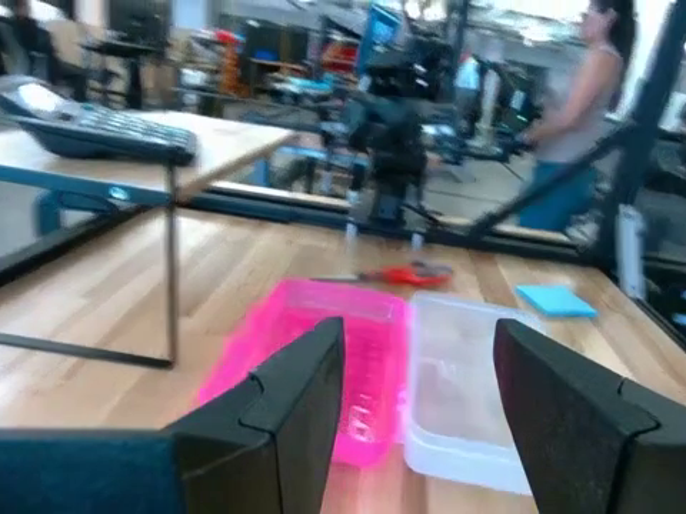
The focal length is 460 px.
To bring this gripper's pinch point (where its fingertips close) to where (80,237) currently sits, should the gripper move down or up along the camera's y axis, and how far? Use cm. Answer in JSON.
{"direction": "up", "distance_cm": 4.3}

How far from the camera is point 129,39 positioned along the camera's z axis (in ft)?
11.757

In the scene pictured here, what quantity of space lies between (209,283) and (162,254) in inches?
3.75

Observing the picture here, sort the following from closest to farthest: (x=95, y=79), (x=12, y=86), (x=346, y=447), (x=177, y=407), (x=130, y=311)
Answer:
(x=346, y=447) → (x=177, y=407) → (x=12, y=86) → (x=130, y=311) → (x=95, y=79)

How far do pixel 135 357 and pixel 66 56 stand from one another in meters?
3.956

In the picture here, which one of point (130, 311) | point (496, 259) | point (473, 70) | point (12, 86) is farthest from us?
point (496, 259)

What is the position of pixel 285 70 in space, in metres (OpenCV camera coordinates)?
(-0.445, -1.466, 3.701)

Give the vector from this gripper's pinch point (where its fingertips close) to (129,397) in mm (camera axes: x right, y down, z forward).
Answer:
(-177, 84, 246)

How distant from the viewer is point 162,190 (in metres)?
0.342

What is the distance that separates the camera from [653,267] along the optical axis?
0.748 meters

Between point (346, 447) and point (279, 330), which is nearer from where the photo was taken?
point (346, 447)

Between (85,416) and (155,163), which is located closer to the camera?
(85,416)

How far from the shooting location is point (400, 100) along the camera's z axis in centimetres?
61.6

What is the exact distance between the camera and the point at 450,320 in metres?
0.475

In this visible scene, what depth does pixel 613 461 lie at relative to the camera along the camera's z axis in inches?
2.31

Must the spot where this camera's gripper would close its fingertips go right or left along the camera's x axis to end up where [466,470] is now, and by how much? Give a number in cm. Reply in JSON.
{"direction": "right", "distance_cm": 5.9}

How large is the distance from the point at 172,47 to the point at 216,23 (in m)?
0.383

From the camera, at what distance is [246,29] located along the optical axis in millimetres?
3615

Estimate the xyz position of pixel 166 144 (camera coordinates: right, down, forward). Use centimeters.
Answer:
(-14.4, -9.2, 39.6)

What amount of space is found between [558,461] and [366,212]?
72.4cm

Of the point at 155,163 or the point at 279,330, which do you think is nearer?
the point at 155,163

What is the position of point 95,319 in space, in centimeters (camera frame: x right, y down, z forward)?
(-22.6, 5.7, 44.4)

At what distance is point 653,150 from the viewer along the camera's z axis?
0.664 metres

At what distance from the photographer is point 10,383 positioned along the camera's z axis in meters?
0.355

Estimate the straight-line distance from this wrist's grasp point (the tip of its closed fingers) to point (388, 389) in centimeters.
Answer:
29.4

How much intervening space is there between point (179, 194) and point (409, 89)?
39.5cm

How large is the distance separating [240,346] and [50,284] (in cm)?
24.1
